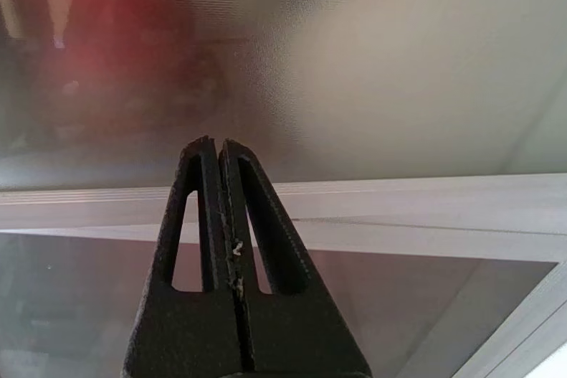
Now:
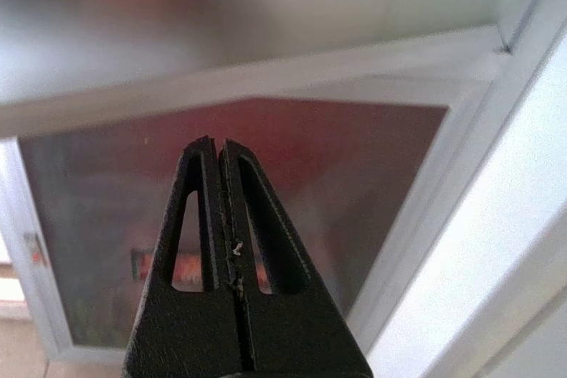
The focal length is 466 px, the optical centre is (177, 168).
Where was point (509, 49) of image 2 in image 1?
out of view
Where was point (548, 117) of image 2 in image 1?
out of view
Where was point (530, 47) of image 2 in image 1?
out of view
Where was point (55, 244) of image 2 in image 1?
out of view
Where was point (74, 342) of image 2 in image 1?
out of view
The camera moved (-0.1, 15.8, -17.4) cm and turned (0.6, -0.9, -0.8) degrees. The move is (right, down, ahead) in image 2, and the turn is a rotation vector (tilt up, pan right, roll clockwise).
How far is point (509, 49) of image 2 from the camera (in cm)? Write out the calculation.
Match in image 1: out of view, so can't triangulate
Estimated depth ≈ 48.4 cm
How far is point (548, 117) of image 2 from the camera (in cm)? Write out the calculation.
Match in image 1: out of view, so can't triangulate
Estimated depth ≈ 47.2 cm
